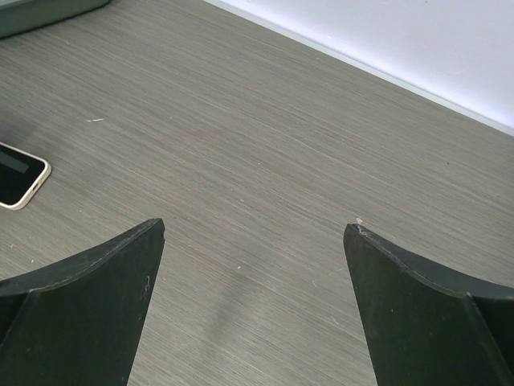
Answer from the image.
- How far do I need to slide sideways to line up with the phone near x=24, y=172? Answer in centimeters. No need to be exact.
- 31 centimeters to the left.
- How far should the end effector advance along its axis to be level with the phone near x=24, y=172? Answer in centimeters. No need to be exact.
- ~20 centimeters.
